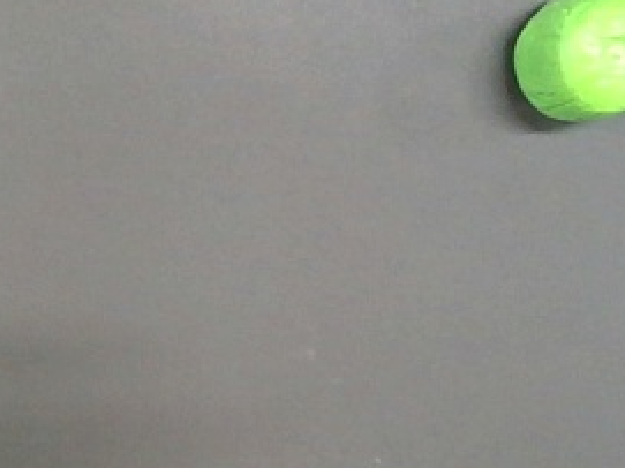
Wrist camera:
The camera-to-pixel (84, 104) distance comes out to 20.9 inches.
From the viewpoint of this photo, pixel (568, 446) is 24.1 inches away.
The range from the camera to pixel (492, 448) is 23.8 inches.
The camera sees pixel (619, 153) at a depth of 23.0 inches.
